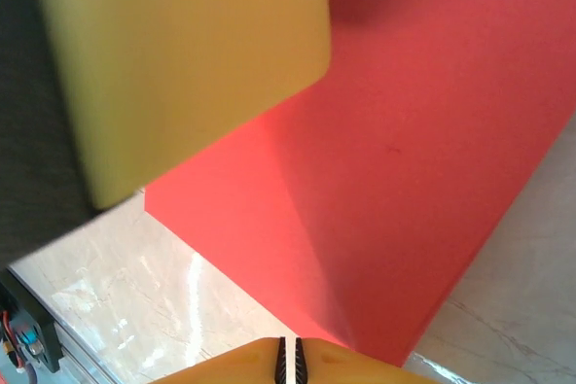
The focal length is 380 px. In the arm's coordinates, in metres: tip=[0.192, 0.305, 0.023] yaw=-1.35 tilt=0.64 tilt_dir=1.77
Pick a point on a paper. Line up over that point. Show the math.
Paper: pixel (416, 153)
Spot straight below the gripper: (318, 327)
Gap right in the picture ≈ 0.020 m
Gap up in the picture ≈ 0.051 m
Picture right, in the arm's axes = (cos(yaw), sin(yaw)) = (cos(-1.35), sin(-1.35)) = (0.219, -0.976)
Picture up, in the arm's axes = (-sin(yaw), cos(yaw)) = (0.976, 0.219)
Move = gap right * picture right + gap up * picture up = 0.020 * (0.219, -0.976) + 0.051 * (0.976, 0.219) = (0.054, -0.008) m
Goal = tip + move = (0.192, 0.305) + (0.054, -0.008) = (0.246, 0.297) m
Distance to move = sqrt(0.054^2 + (-0.008)^2) = 0.055 m
Lined up already (within 0.02 m)? 0.055 >= 0.02, so no
